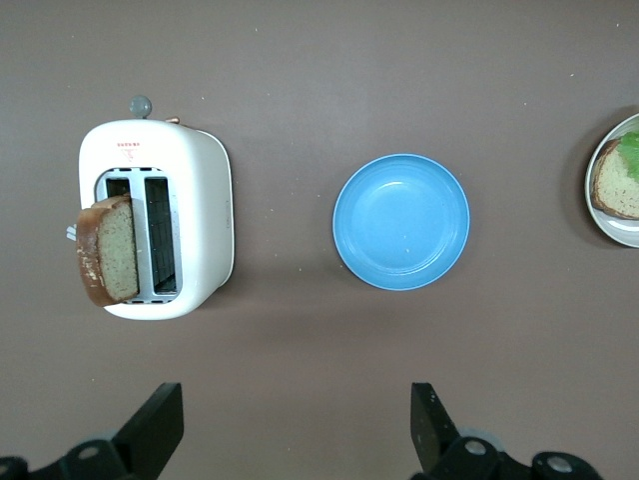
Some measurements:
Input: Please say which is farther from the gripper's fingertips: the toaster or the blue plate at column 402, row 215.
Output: the blue plate
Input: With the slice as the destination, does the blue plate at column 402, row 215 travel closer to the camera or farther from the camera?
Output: closer
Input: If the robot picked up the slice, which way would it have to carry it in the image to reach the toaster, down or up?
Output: up
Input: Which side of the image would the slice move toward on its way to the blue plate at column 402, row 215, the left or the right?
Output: right
